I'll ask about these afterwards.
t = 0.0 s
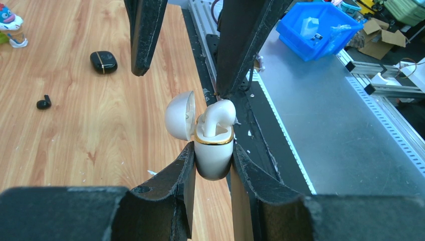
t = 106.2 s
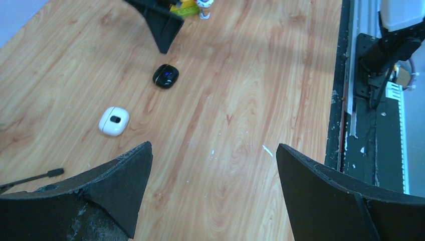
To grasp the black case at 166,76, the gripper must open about 0.045 meters.
